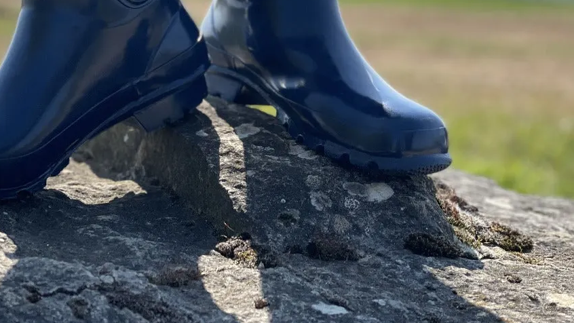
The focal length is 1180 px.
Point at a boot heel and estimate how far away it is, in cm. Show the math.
Pixel: (172, 106)
Opposite edges: (140, 125), (205, 85)
Span in pixels = sqrt((205 - 140)^2 + (125 - 85)^2) = 76 px
Actual span ≈ 6.1 cm
Depth = focal length * actual span / span in pixels = 1180 * 6.1 / 76 = 94.7 cm
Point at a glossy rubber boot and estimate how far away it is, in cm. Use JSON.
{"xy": [58, 72], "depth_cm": 87.7}
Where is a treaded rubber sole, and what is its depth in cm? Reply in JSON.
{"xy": [139, 110], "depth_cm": 92.1}
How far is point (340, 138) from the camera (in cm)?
89.6
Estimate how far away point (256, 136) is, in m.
0.942
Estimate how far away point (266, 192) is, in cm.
86.7
